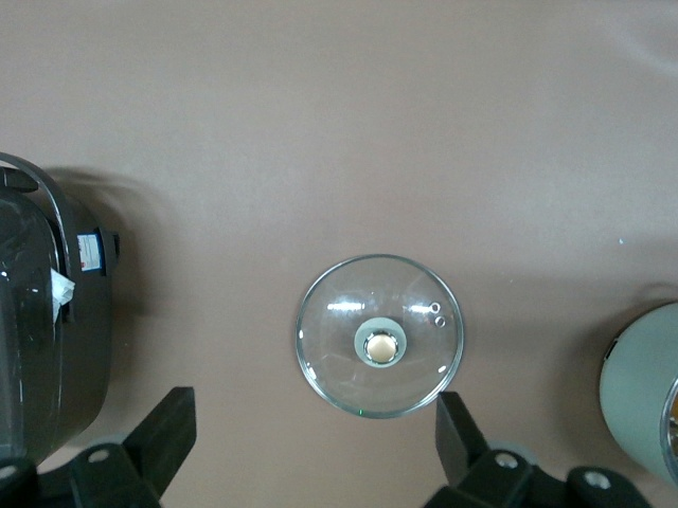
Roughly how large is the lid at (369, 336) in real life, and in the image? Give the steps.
Actual size ≈ 23.7 cm
Endpoints: (297, 336), (462, 336)
Apparent size = 462 − 297 = 165 px
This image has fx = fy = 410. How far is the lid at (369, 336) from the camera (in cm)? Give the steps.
Depth = focal length × actual size / apparent size = 410 × 23.7 / 165 = 58.9 cm
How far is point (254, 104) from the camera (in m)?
0.573
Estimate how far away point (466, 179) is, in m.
0.571
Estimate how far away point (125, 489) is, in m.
0.086
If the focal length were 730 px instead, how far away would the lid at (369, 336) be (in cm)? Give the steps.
Depth = focal length × actual size / apparent size = 730 × 23.7 / 165 = 104.9 cm
